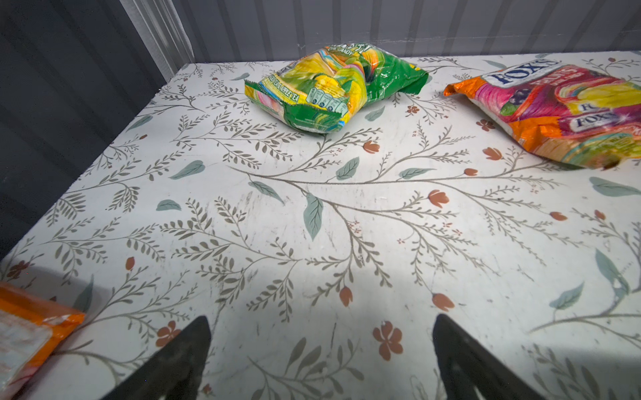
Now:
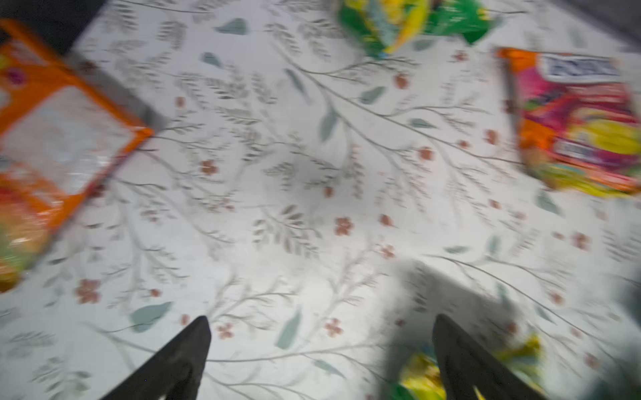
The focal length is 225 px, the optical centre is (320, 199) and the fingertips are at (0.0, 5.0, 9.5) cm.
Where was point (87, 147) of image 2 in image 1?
out of view
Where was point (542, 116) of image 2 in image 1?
[530, 110]
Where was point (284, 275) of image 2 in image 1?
out of view
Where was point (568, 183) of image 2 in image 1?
[623, 150]
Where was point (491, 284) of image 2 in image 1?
out of view
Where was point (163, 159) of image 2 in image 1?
[98, 352]
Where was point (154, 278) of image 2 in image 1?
out of view
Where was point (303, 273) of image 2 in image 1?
out of view
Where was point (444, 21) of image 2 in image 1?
[383, 84]
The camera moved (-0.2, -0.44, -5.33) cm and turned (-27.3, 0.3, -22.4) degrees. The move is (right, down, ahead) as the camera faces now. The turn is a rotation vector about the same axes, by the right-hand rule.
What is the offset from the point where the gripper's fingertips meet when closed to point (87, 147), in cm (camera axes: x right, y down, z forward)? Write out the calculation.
In image 1: out of view, so can't triangulate
Estimated depth ~ 17.3 cm
Right of the camera ~ -17.9 cm
Down from the camera ~ -3.8 cm
Offset = (right, down, depth) - fingertips = (-17.9, -3.8, 17.3) - (0.0, 5.0, 9.5) = (-17.9, -8.8, 7.8) cm
Between the fingers? no
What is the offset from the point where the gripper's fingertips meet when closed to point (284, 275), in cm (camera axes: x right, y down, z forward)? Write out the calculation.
In image 1: out of view, so can't triangulate
Estimated depth ~ 18.9 cm
Right of the camera ~ -3.0 cm
Down from the camera ~ 6.0 cm
Offset = (right, down, depth) - fingertips = (-3.0, 6.0, 18.9) - (0.0, 5.0, 9.5) = (-3.0, 1.0, 9.4) cm
Between the fingers? no
